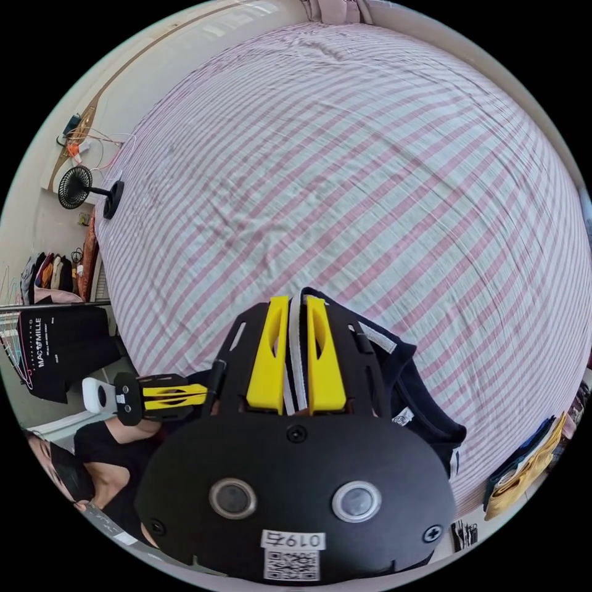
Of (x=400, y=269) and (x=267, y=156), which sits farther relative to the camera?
(x=267, y=156)

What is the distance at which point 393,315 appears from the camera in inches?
9.33

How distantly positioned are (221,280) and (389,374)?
13.49 inches

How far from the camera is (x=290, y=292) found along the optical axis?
287 mm

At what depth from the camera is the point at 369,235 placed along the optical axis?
248 mm

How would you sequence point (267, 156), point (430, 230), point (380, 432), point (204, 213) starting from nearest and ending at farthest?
point (380, 432), point (430, 230), point (267, 156), point (204, 213)

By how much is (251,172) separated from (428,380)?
0.511 metres

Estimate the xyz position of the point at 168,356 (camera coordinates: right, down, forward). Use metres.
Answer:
(-0.367, 0.158, 0.393)

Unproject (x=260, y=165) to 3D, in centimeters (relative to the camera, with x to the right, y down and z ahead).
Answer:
(-7.8, -27.9, 29.1)

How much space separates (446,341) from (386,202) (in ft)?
0.802

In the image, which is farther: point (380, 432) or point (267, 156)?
point (267, 156)

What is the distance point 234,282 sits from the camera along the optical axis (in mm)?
320

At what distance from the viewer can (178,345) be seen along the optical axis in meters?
0.376

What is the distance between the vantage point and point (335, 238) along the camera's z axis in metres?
0.264

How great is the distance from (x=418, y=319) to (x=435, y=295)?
0.154 ft

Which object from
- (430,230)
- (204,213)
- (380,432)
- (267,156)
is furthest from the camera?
(204,213)

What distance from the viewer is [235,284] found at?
320 mm

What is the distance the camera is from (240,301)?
31.7cm

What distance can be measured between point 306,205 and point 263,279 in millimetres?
150

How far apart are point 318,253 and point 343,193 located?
0.114 m

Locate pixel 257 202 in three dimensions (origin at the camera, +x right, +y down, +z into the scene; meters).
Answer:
(-0.078, -0.187, 0.297)

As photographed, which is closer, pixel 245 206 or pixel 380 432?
pixel 380 432

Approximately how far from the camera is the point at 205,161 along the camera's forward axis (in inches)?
12.92
